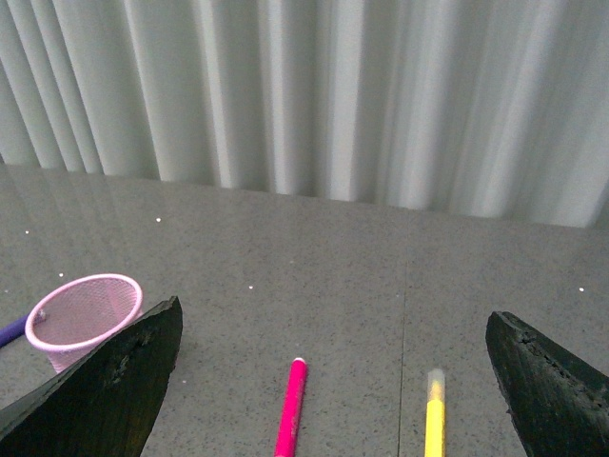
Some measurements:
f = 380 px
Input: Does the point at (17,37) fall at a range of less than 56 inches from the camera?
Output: yep
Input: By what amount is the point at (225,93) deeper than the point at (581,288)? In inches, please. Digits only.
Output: 6.9
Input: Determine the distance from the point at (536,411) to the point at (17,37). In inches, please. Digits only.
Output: 37.8
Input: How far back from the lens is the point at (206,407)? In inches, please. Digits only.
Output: 13.5
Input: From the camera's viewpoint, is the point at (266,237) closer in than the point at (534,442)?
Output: nope
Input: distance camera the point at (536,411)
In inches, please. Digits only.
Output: 3.2
